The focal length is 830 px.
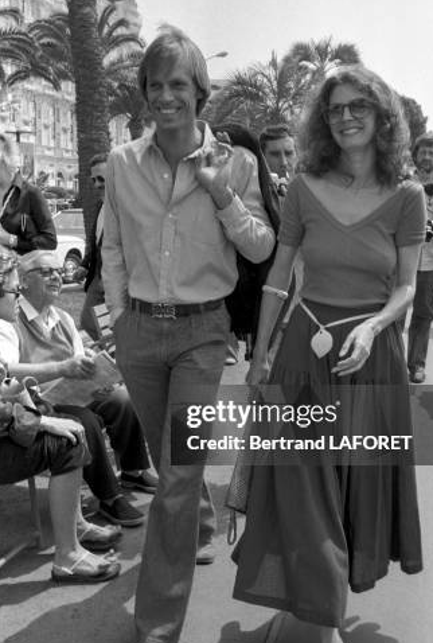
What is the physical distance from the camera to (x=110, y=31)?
98.1 ft

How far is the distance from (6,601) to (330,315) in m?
1.70

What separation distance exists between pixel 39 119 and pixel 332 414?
77.4m

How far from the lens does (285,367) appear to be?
2718 millimetres

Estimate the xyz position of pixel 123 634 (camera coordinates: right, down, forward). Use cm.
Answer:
(-33, 110, 299)

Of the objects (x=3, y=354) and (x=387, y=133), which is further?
(x=3, y=354)

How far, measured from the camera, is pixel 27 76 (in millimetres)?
33548

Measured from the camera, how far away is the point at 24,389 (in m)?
3.59

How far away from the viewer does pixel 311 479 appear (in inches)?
102

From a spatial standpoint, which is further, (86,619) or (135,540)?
(135,540)

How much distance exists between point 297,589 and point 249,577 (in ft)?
0.54

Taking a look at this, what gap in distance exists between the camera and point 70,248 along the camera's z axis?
17.4 m

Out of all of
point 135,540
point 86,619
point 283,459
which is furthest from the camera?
point 135,540

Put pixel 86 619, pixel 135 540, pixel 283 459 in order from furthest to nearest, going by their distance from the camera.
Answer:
pixel 135 540 → pixel 86 619 → pixel 283 459

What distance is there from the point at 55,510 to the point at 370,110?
6.57 feet

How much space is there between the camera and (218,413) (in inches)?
111

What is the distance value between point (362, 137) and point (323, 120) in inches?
6.9

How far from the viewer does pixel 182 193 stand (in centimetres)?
279

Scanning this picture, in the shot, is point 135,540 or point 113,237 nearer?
point 113,237

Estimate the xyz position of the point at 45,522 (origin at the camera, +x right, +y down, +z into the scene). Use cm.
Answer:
(-83, 98, 411)

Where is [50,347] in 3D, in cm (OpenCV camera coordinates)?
(-83, 13, 417)

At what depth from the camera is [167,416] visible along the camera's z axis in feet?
9.40

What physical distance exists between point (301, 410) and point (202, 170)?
849 mm
